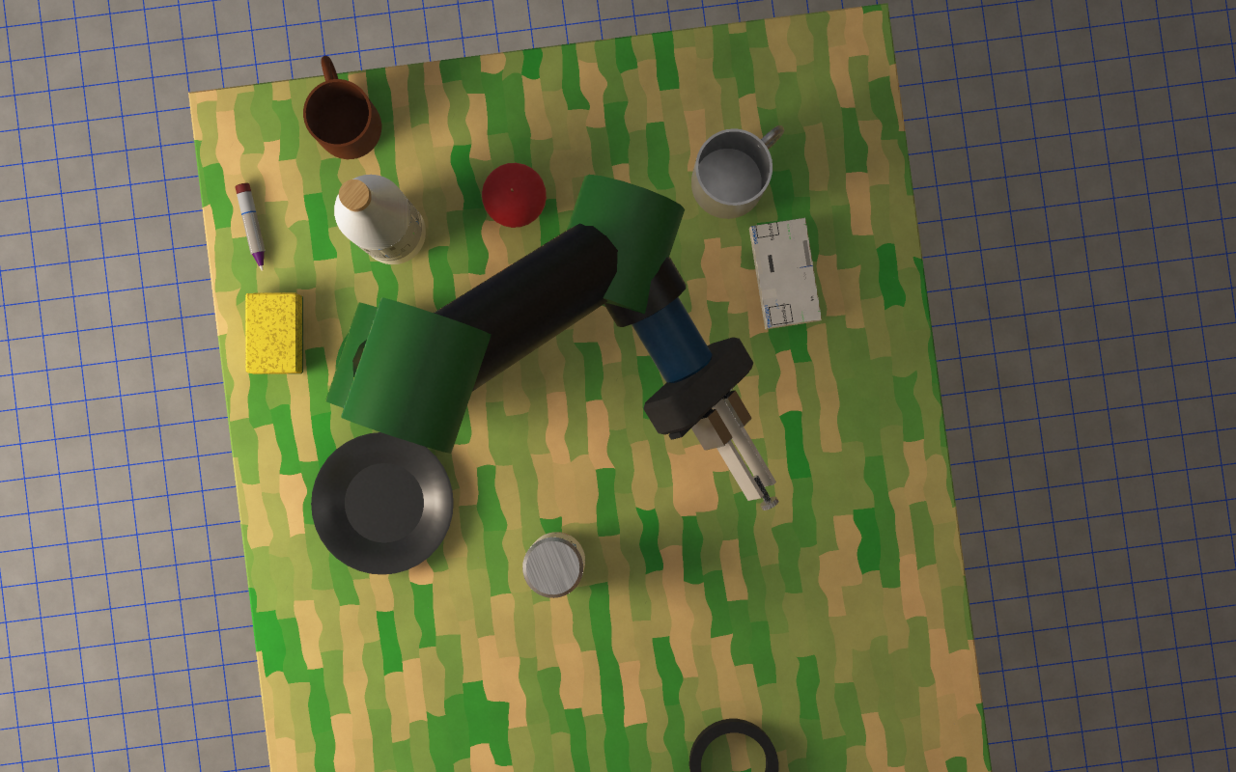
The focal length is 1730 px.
How far away from the viewer does the mug at pixel (733,172) sit?
1: 7 ft
2: 12 ft
=> 1
Depth-wise, pixel (65,393) or the sponge at pixel (274,334): which comes first?
1: pixel (65,393)
2: the sponge at pixel (274,334)
=> 2
the camera and the marker at pixel (251,223) more than 3 ft apart?
1: Yes
2: No
=> 1
Roughly how much farther back than pixel (253,253) is pixel (941,53)?
1: 1 ft
2: 2 ft
=> 2
